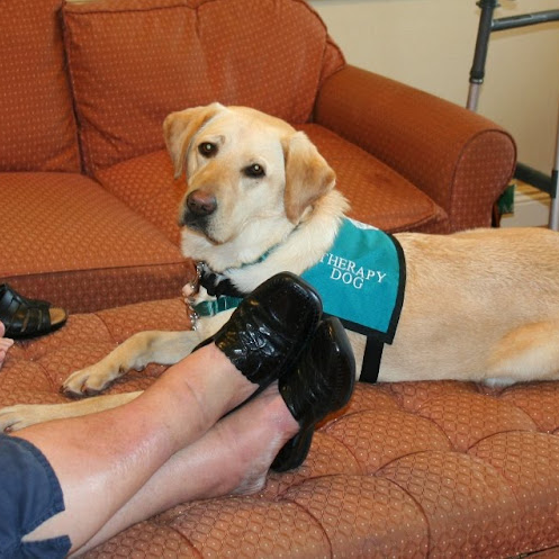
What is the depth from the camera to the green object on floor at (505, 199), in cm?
338.3
